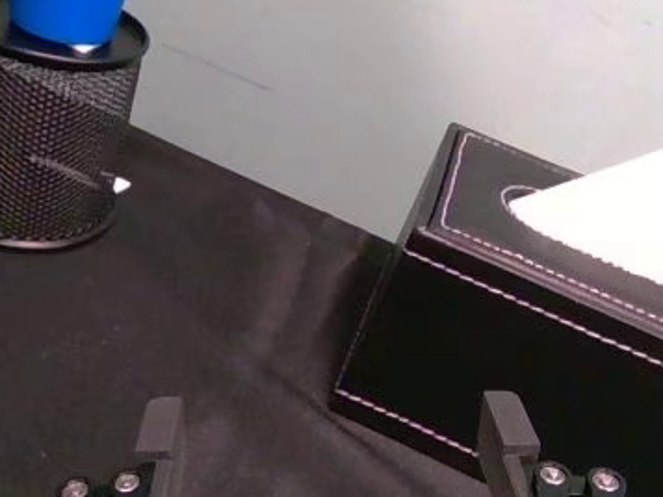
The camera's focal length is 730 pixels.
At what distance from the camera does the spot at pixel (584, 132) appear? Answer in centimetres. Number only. 64
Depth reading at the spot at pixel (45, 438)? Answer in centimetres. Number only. 25
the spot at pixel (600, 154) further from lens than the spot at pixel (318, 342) yes
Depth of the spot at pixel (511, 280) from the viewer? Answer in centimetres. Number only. 26
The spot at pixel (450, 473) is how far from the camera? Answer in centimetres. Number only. 31
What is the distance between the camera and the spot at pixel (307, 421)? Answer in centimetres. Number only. 30
